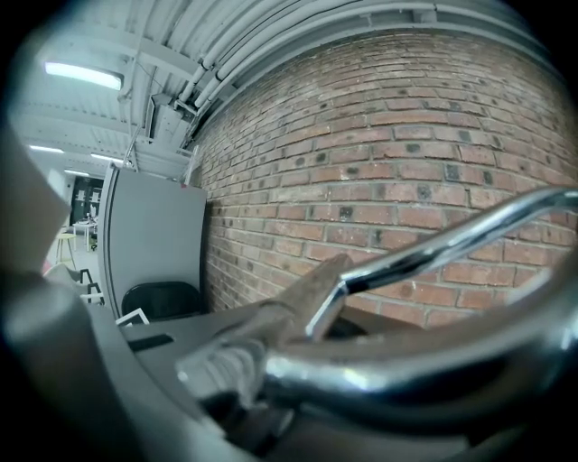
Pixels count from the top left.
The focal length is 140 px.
How far is the spot at 352,226 from where the picture was taken? -> Approximately 0.339 m.
Work out how far the spot at 184,178 is from the camera's viewpoint. -> Approximately 1.189 m.
What's the camera's distance to the spot at 172,172? -> Approximately 1.178 m.
How far from the camera would you say the spot at 166,250 is? -> Approximately 0.553 m.
If you measured straight from the spot at 244,111 to the spot at 212,136 with a ruler, what would you get? -> Approximately 0.513 m.
Which is closer to where the photo was taken from, the spot at 244,111 or the spot at 406,226? -> The spot at 406,226.
Can you tell how far the spot at 212,136 is from the camera? -> Approximately 1.038 m.
